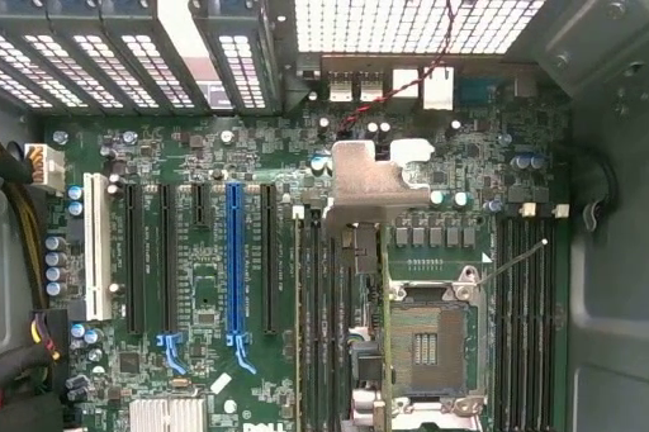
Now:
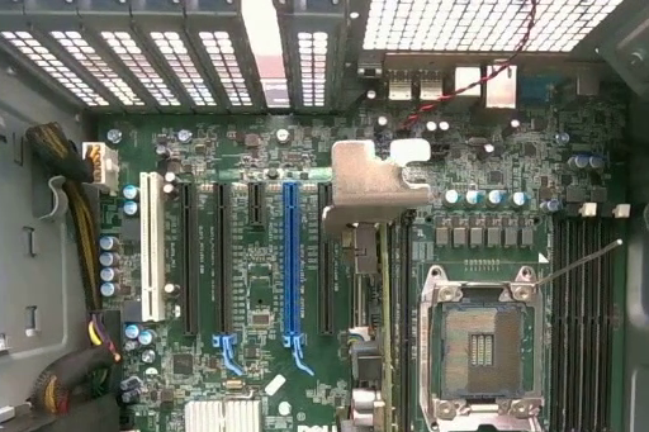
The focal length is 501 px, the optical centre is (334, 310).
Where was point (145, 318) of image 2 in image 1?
[89, 317]
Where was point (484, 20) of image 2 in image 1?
[412, 23]
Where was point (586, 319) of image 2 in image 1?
[529, 319]
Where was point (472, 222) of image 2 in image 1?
[415, 222]
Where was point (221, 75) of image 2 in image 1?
[155, 78]
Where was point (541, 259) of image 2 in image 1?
[485, 258]
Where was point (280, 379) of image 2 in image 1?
[226, 377]
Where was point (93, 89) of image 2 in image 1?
[32, 91]
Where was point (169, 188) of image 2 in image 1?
[113, 188]
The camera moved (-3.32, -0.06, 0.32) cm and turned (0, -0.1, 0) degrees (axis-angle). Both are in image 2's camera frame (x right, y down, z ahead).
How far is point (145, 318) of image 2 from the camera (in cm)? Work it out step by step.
Match in image 1: (89, 317)
Lens distortion: small
Corrected for the turn = (89, 317) rotated by (0, 0.1, 0) degrees = (90, 317)
Disparity in x = 90 - 145 = -55 px
Pixels from centre = 90 - 334 = -244 px
Depth = (focal length · move right - pixels from centre · move ahead) / disparity = (501 · (-3.32) - (-244) · 0.32) / (-55) = (-1663.32 - (-78.08)) / (-55) = -1585.24 / (-55) = 28.8 cm
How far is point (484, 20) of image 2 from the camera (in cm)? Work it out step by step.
Match in image 1: (412, 23)
Lens distortion: small
Corrected for the turn = (412, 23) rotated by (0, 0.1, 0) degrees = (413, 23)
Disparity in x = 413 - 484 = -71 px
Pixels from centre = 413 - 334 = 79 px
Depth = (focal length · move right - pixels from centre · move ahead) / disparity = (501 · (-3.32) - 79 · 0.32) / (-71) = (-1663.32 - 25.28) / (-71) = -1688.6 / (-71) = 23.8 cm
